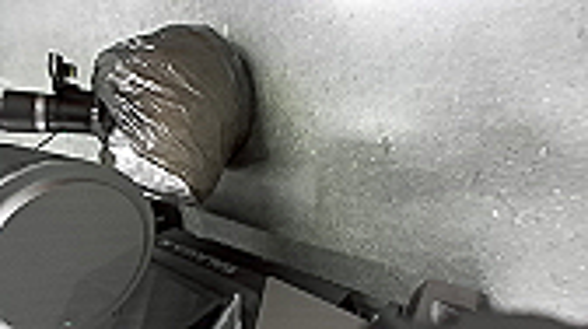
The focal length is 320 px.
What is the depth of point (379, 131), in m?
0.428
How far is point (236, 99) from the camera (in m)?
0.487
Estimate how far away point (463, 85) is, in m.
0.368
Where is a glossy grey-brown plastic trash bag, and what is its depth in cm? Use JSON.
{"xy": [187, 96], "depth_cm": 42.5}
